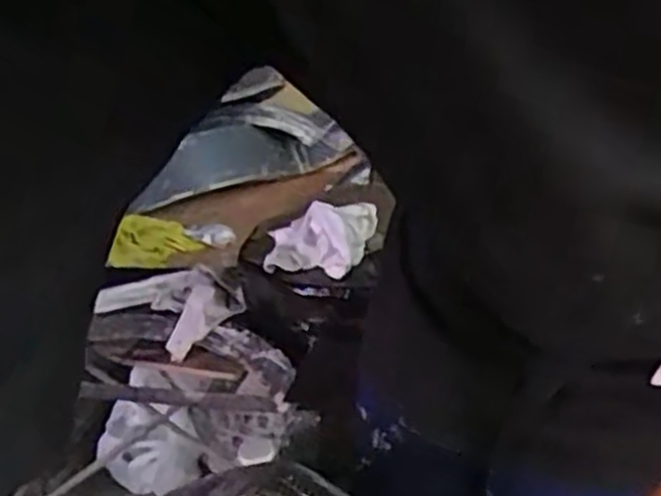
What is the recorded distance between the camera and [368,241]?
96.0 cm

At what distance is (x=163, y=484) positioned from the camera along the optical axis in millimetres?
1402

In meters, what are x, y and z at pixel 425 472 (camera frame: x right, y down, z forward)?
(0.064, 0.149, 0.520)

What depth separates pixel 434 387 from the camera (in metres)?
0.519

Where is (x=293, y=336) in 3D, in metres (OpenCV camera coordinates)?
(-0.042, 0.109, 0.962)

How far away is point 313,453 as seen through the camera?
768 millimetres

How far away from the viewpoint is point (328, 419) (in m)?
0.798

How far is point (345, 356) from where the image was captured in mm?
874

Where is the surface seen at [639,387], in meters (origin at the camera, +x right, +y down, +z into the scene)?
(0.175, 0.080, 0.441)

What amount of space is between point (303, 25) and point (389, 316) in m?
0.298

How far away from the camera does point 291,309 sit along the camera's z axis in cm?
98.0

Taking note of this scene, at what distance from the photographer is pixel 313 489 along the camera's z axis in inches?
18.74

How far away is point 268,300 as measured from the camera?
98.7 cm
